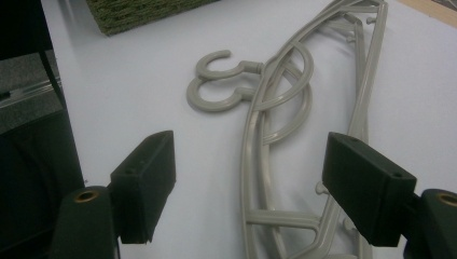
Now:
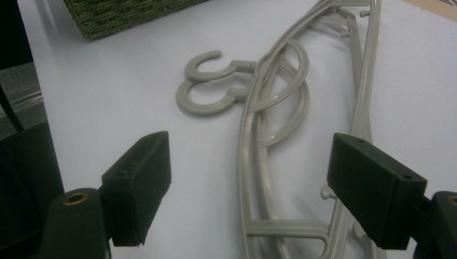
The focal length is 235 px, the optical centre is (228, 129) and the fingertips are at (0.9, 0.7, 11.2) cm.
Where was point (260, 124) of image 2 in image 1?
[263, 123]
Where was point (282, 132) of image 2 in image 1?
[285, 130]
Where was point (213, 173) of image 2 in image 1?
[218, 166]
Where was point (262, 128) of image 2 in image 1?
[265, 127]
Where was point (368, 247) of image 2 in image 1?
[356, 239]
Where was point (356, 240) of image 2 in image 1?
[345, 232]
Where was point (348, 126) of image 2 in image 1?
[347, 127]
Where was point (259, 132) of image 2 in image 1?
[262, 130]
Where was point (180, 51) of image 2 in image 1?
[192, 49]
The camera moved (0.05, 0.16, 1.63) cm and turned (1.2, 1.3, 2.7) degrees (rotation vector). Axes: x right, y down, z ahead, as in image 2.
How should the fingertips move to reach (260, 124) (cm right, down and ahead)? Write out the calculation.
In image 1: (263, 123)
Lens distortion: small
Without the rotation = (263, 123) rotated by (-1.2, -1.3, -2.7) degrees = (257, 126)
Shift in x = 257 - 260 = -3 px, too small to triangulate
Depth ~ 21.2 cm
Right of the camera = (x - centre x) * depth / focal length = (260 - 228) * 21.2 / 235 = 2.9 cm
Down from the camera = (y - centre y) * depth / focal length = (124 - 129) * 21.2 / 235 = -0.5 cm
From the fingertips = (right, down, depth) - fingertips = (2.9, -0.5, 21.2) - (0.9, 0.7, 11.2) = (2.0, -1.2, 10.0) cm
Between the fingers? no
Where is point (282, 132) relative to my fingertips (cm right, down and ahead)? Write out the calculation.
In image 1: (285, 130)
Lens distortion: small
Without the rotation = (285, 130) rotated by (-1.2, -1.3, -2.7) degrees = (279, 132)
Shift in x = 279 - 282 = -3 px, too small to triangulate
Depth ~ 20.8 cm
Right of the camera = (x - centre x) * depth / focal length = (282 - 228) * 20.8 / 235 = 4.8 cm
Down from the camera = (y - centre y) * depth / focal length = (132 - 129) * 20.8 / 235 = 0.3 cm
From the fingertips = (right, down, depth) - fingertips = (4.8, 0.3, 20.8) - (0.9, 0.7, 11.2) = (3.9, -0.4, 9.6) cm
Between the fingers? no
